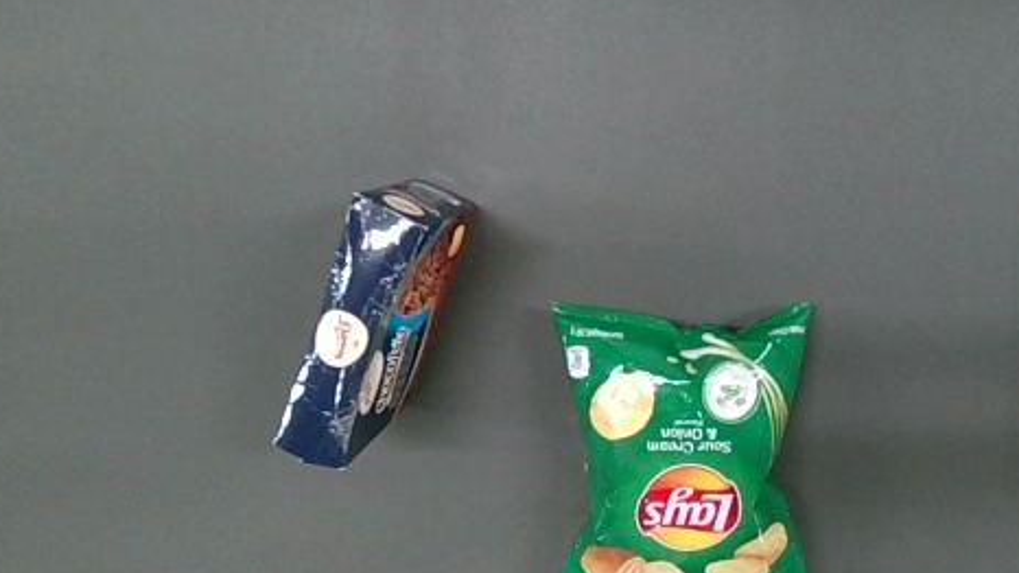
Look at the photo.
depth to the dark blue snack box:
45.0 centimetres
